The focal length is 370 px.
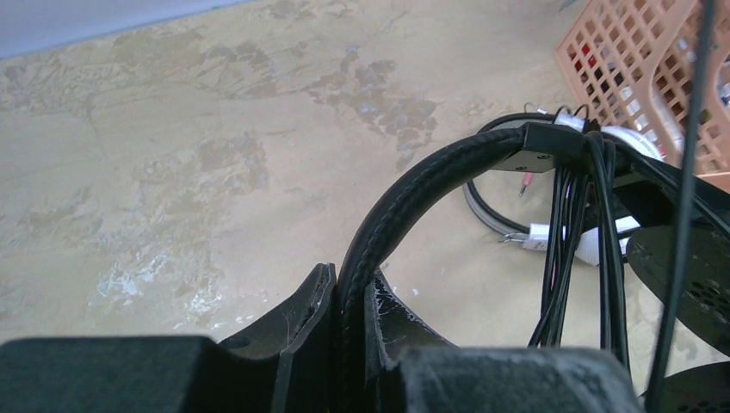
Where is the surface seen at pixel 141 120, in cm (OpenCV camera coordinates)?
(-27.3, -10.6, 43.7)

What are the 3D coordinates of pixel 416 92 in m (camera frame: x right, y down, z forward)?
(0.060, -0.155, 0.487)

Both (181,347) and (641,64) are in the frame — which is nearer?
(181,347)

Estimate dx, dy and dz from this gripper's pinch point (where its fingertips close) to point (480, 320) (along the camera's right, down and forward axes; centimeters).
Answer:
(11.9, 8.7, 22.5)

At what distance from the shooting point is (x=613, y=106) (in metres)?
0.440

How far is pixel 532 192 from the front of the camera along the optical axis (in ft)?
1.428

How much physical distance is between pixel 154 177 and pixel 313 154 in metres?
0.178

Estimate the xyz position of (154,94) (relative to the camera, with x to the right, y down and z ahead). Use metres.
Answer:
(-0.268, -0.143, 0.454)

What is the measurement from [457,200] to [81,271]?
0.398m

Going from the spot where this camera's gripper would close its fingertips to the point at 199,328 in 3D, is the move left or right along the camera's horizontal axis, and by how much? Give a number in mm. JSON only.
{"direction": "left", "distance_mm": 155}

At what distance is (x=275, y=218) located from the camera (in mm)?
400

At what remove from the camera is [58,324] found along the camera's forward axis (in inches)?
13.46

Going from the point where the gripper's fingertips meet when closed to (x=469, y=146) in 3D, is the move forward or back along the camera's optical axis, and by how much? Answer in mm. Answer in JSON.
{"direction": "back", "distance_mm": 22}

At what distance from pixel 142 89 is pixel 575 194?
50.0cm

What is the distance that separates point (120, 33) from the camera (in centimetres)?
49.0

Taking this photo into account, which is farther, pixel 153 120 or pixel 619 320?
pixel 153 120

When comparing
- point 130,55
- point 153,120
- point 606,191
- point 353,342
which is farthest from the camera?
point 130,55

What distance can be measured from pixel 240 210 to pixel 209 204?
1.37 inches

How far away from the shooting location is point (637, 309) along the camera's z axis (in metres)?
0.389

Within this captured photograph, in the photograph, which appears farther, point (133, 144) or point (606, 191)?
point (133, 144)

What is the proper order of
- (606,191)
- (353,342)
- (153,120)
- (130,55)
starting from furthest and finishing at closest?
(130,55)
(153,120)
(606,191)
(353,342)

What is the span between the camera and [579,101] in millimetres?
494

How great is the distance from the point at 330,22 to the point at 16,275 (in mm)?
472

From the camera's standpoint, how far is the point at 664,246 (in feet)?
0.505

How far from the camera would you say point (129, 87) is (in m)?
0.455

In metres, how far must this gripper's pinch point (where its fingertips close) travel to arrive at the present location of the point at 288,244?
0.254

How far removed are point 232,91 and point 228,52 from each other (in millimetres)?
67
